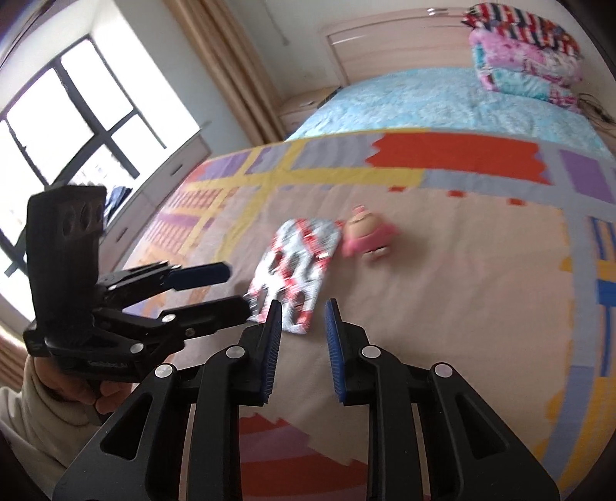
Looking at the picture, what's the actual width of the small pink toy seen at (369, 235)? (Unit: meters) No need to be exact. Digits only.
0.03

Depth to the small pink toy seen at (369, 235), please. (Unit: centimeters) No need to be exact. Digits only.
14

